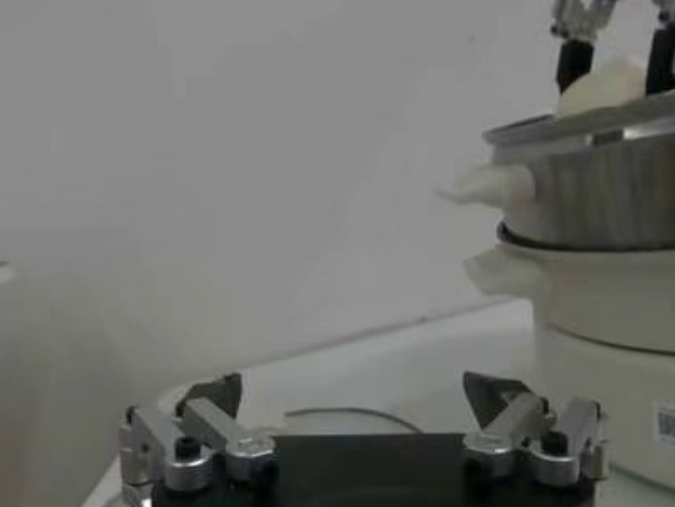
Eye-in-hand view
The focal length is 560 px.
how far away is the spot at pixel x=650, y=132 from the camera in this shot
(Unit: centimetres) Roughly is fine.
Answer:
26 cm
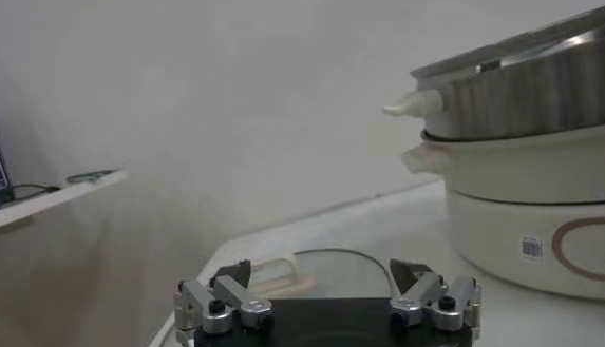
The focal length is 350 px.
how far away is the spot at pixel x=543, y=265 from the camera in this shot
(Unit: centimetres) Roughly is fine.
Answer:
27 cm
